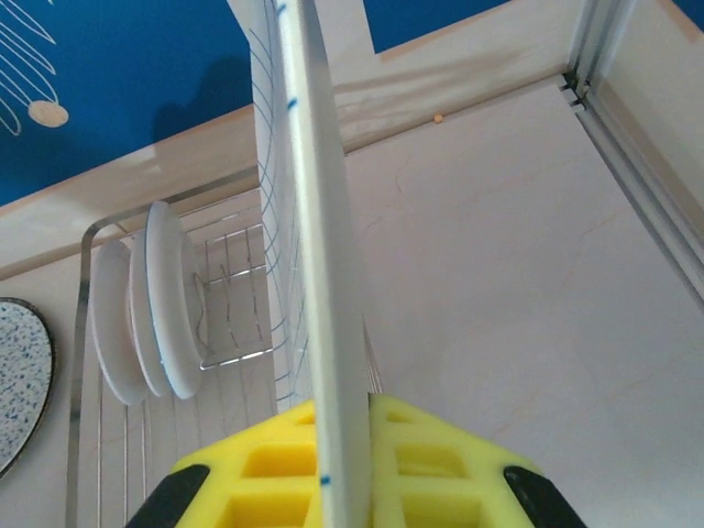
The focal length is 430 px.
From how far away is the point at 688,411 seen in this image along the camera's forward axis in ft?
1.316

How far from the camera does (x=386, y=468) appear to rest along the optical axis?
6.3 cm

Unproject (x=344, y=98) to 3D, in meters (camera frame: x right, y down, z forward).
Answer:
(-0.006, -0.207, 0.540)

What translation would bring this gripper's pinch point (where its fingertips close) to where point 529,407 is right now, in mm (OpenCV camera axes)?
(180, 111, 340)

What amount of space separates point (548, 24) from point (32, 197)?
0.682 m

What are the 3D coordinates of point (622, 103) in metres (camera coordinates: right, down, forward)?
(0.347, -0.204, 0.546)

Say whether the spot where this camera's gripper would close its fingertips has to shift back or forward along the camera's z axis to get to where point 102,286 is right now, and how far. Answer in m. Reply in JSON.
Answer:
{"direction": "forward", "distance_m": 0.309}

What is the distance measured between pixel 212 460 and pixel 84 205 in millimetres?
633

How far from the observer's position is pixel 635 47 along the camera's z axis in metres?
0.496

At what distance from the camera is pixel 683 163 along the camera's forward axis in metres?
0.484

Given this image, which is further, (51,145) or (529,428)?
(51,145)

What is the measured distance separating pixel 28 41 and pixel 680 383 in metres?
0.686

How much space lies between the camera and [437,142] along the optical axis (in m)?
0.582

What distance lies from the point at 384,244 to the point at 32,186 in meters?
0.446

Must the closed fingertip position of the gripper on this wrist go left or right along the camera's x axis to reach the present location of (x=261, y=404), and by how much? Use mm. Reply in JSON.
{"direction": "left", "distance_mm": 101}

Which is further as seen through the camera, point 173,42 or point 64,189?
point 64,189

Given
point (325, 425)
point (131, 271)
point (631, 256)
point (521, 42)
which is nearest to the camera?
point (325, 425)

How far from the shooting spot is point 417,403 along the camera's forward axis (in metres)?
0.460

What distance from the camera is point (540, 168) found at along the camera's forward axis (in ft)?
1.739

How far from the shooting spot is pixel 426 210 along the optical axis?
545 mm

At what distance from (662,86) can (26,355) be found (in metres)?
0.855

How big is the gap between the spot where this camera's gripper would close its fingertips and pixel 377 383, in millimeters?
391

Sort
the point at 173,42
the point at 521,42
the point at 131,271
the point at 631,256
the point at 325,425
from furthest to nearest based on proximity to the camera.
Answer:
the point at 521,42, the point at 631,256, the point at 173,42, the point at 131,271, the point at 325,425

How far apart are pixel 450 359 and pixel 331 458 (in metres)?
0.434

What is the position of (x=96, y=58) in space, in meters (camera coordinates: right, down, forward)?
(-0.247, -0.200, 0.417)

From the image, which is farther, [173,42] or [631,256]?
[631,256]

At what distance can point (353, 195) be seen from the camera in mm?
579
